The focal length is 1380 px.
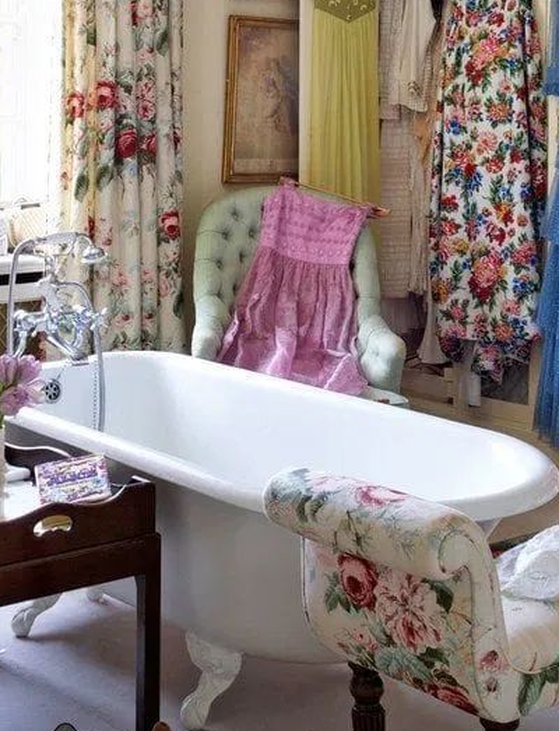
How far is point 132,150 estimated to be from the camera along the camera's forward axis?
4.73 m

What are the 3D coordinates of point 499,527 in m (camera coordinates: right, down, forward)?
(0.70, 0.51, 4.52)

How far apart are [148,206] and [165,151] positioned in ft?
0.67

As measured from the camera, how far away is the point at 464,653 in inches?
90.5

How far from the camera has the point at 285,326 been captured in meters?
4.71

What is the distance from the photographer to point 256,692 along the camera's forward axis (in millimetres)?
3307

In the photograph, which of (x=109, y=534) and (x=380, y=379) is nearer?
(x=109, y=534)

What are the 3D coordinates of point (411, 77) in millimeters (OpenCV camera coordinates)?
(517, -1121, 5325)

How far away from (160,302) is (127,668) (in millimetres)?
1761

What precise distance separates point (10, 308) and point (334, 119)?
196 centimetres

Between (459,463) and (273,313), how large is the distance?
1507 millimetres

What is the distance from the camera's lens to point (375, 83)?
17.6 ft

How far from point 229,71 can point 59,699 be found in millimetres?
2666

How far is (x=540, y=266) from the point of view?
5.03 metres

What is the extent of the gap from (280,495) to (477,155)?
9.48 feet

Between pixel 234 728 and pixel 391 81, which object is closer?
pixel 234 728

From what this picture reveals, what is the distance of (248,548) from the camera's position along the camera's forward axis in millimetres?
3012

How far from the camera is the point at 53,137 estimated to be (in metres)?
4.64

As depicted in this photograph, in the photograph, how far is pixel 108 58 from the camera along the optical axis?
4622 millimetres

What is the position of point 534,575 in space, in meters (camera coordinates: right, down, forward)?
(0.46, 0.37, 2.55)

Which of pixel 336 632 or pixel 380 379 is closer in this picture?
pixel 336 632

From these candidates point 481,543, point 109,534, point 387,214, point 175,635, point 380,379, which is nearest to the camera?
point 481,543

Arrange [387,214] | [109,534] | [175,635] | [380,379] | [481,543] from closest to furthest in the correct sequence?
[481,543], [109,534], [175,635], [380,379], [387,214]
